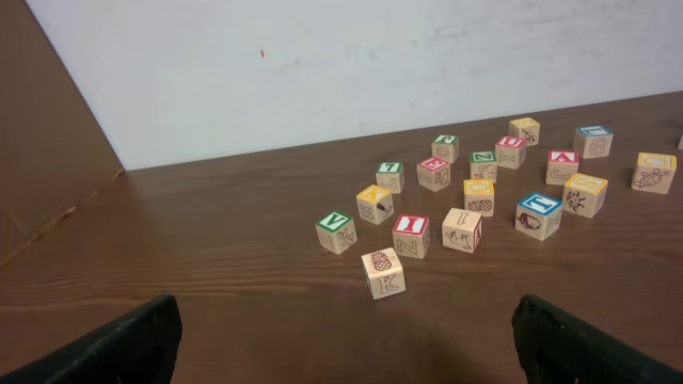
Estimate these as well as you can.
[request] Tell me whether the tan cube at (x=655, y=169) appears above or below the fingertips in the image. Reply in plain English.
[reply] In the image, the tan cube at (x=655, y=169) is above the fingertips.
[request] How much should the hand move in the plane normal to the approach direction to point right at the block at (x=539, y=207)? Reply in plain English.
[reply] Aligning the claw with the block at (x=539, y=207) in the end effector's frame takes 0.184 meters right and 0.084 meters down.
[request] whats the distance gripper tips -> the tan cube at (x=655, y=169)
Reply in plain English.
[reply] From the fingertips, the distance to the tan cube at (x=655, y=169) comes to 0.405 meters.
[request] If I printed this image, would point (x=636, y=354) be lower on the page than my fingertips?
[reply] Yes.
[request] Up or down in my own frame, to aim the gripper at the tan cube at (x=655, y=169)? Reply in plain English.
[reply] In the end effector's frame, pointing straight at the tan cube at (x=655, y=169) requires the gripper to move down.
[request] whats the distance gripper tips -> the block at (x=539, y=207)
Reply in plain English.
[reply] From the fingertips, the distance to the block at (x=539, y=207) comes to 0.295 meters.
